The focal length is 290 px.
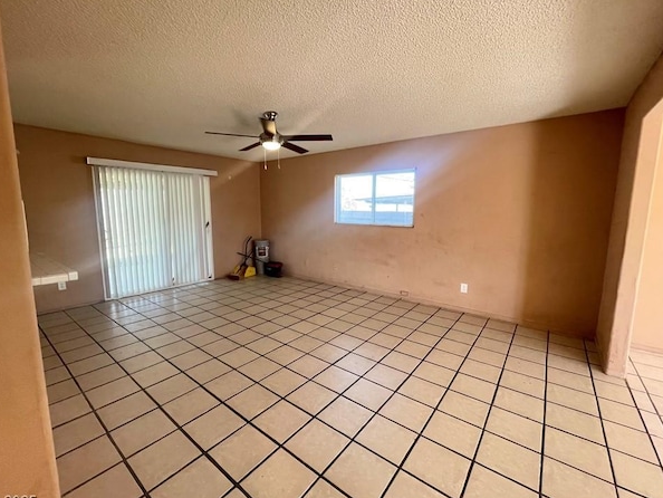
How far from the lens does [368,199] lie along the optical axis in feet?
14.6

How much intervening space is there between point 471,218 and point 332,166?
2.28 meters

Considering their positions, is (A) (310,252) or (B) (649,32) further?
(A) (310,252)

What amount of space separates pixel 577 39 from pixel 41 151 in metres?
5.14

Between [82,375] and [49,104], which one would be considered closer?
[82,375]

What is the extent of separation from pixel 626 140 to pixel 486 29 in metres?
1.94

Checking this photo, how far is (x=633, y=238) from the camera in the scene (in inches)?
87.1

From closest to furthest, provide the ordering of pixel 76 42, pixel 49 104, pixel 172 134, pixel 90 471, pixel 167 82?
pixel 90 471 → pixel 76 42 → pixel 167 82 → pixel 49 104 → pixel 172 134

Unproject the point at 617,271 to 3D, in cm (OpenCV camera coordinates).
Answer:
(226, 18, 236)

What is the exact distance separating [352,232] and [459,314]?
75.8 inches

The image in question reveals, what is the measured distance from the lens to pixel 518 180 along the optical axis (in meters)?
3.23

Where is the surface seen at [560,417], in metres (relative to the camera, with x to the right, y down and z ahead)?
(1.46, 1.07, 1.88)

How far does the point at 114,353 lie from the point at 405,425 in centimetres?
252

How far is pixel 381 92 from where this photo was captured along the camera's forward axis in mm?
2396

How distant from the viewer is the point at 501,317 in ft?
11.3

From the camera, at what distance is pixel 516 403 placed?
6.54 feet

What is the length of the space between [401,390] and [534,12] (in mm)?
2350

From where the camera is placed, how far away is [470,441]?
1.67 meters

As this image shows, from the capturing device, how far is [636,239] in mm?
2204

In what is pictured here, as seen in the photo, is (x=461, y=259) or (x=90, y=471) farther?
(x=461, y=259)

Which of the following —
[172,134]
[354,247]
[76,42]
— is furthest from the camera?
[354,247]

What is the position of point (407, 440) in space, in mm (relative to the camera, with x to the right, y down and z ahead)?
(433, 1096, 1665)

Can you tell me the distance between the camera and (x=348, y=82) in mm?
2206
